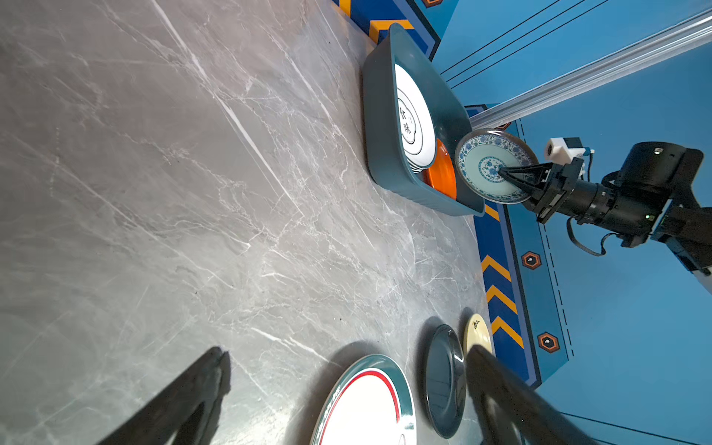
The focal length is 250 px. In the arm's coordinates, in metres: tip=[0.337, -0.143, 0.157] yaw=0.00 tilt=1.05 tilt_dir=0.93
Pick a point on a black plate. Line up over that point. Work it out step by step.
Black plate: pixel (446, 383)
Spot straight below the gripper: (206, 333)
Error right in the picture: about 0.396 m
Error up in the picture: about -0.106 m
Picture right, in the arm's axes = (cos(yaw), sin(yaw)) = (cos(0.00), sin(0.00)) = (1.000, 0.000)
Picture up, in the arm's axes = (-sin(yaw), cos(yaw)) = (0.000, 1.000)
Move = error right * picture right + error up * picture up = 0.396 * (1.000, 0.000) + (-0.106) * (0.000, 1.000) = (0.396, -0.106) m
New position = tip + move = (0.337, -0.143) + (0.396, -0.106) = (0.733, -0.249) m
Distance to move = sqrt(0.396^2 + (-0.106)^2) = 0.410 m
Lined up already (within 0.02 m)? 0.410 >= 0.02, so no
